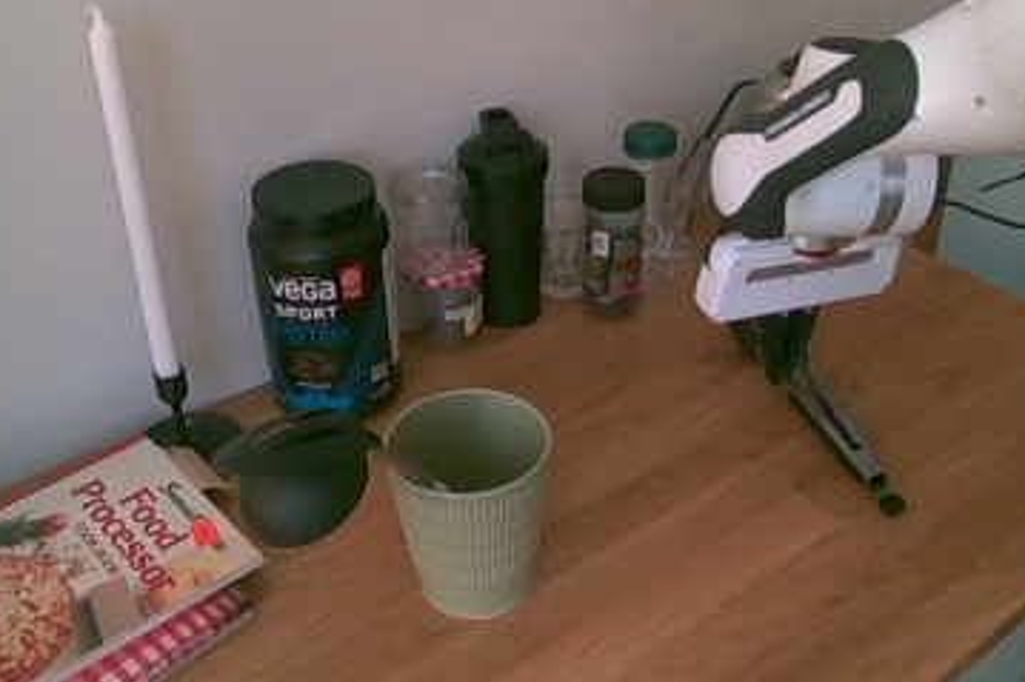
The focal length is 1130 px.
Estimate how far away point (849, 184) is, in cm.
83.5
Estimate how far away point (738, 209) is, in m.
0.847
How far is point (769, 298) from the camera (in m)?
1.015
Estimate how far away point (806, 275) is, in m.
1.017
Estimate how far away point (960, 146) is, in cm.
68.2
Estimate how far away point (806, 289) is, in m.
1.026
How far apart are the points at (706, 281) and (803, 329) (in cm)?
12.7
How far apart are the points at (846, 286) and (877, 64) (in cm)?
39.0
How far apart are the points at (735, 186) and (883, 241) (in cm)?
24.2
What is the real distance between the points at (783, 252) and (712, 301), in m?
0.075
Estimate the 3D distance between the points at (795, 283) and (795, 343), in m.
0.079
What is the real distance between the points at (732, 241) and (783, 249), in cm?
4.8
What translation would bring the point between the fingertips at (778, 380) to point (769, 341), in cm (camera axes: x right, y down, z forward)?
-1.5, -4.1, -2.8
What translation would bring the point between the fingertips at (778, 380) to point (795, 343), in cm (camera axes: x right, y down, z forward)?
0.8, -3.9, -3.5
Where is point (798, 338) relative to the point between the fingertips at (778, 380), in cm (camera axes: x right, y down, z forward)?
1.0, -4.4, -3.8
